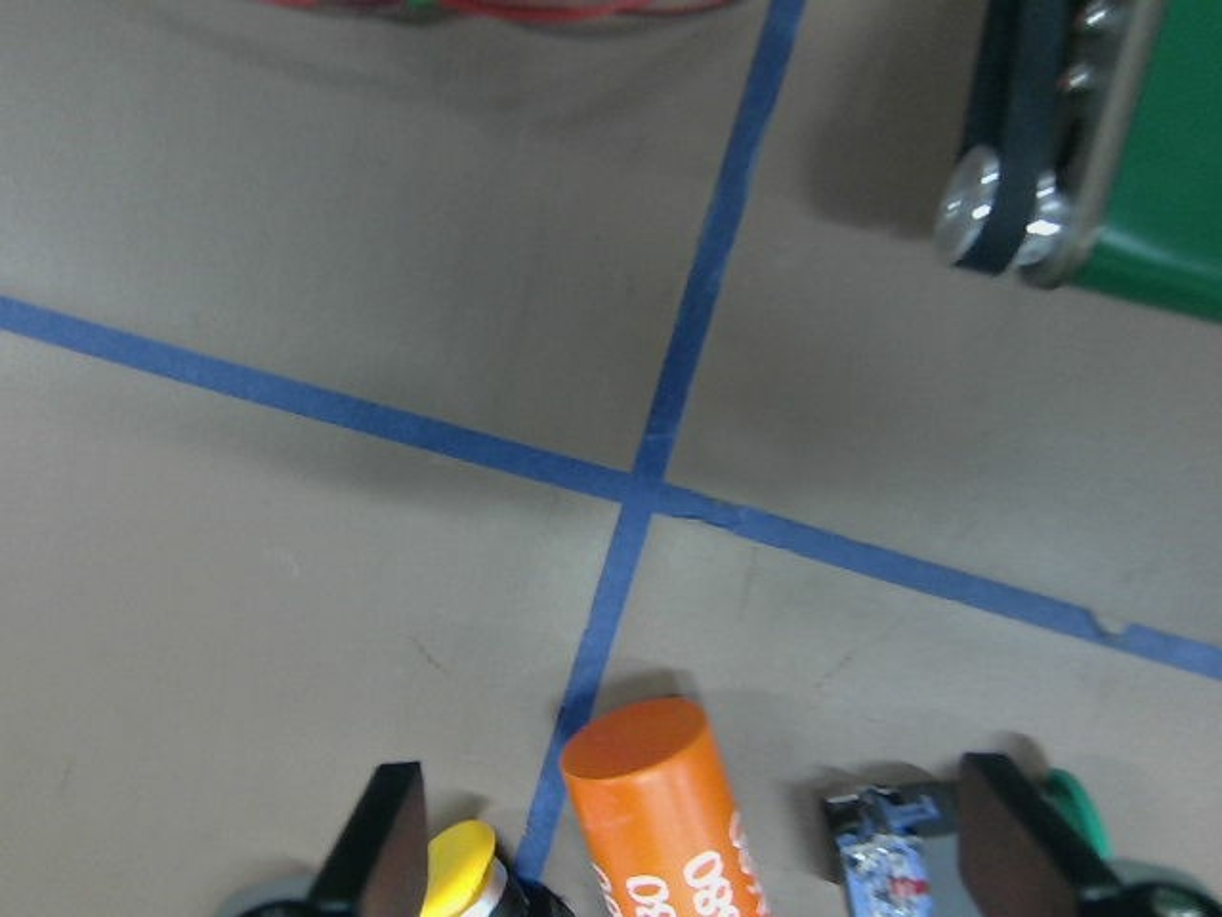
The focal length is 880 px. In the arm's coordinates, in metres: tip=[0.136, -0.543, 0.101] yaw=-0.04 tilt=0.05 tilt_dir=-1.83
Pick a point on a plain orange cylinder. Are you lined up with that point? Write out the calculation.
Plain orange cylinder: at (659, 814)
Spot straight below the gripper: (661, 598)
Error right in the image ≈ -0.002 m
Error up in the image ≈ -0.052 m
Image right, in the arm's axes = (cos(yaw), sin(yaw)) = (cos(-0.04), sin(-0.04)) = (0.999, -0.040)
Image up, in the arm's axes = (-sin(yaw), cos(yaw)) = (0.040, 0.999)
Move = error right * image right + error up * image up = -0.002 * (0.999, -0.040) + (-0.052) * (0.040, 0.999) = (-0.004, -0.052) m
Target = tip + move = (0.136, -0.543) + (-0.004, -0.052) = (0.132, -0.595) m
Length of the move = sqrt((-0.004)^2 + (-0.052)^2) = 0.052 m
Lined up (within 0.02 m)? 0.052 >= 0.02, so no
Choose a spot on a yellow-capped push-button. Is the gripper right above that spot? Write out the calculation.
Yellow-capped push-button: at (459, 868)
Spot straight below the gripper: (661, 598)
Error right in the image ≈ -0.062 m
Error up in the image ≈ -0.081 m
Image right, in the arm's axes = (cos(yaw), sin(yaw)) = (cos(-0.04), sin(-0.04)) = (0.999, -0.040)
Image up, in the arm's axes = (-sin(yaw), cos(yaw)) = (0.040, 0.999)
Move = error right * image right + error up * image up = -0.062 * (0.999, -0.040) + (-0.081) * (0.040, 0.999) = (-0.065, -0.078) m
Target = tip + move = (0.136, -0.543) + (-0.065, -0.078) = (0.071, -0.621) m
Length of the move = sqrt((-0.065)^2 + (-0.078)^2) = 0.102 m
Lined up (within 0.02 m)? 0.102 >= 0.02, so no
